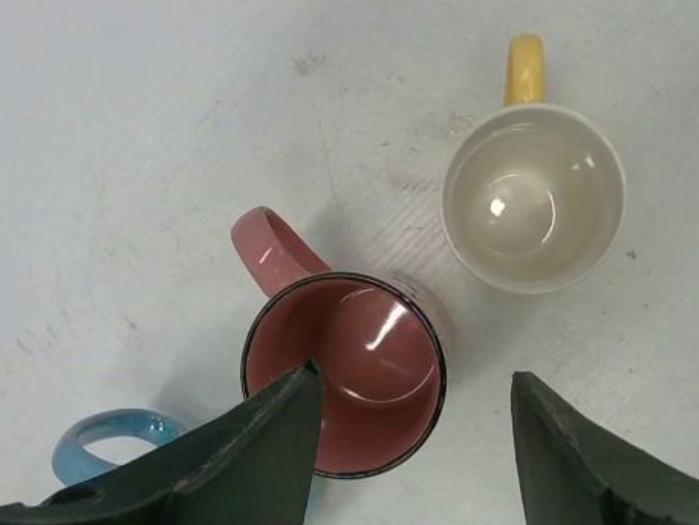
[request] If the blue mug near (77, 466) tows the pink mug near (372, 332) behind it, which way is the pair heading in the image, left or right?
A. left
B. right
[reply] A
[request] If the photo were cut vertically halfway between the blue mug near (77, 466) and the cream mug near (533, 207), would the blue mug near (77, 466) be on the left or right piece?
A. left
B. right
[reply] A
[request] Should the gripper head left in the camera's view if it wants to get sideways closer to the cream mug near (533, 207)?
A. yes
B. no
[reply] B
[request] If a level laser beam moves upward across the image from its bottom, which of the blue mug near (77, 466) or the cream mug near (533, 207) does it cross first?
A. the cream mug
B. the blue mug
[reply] B
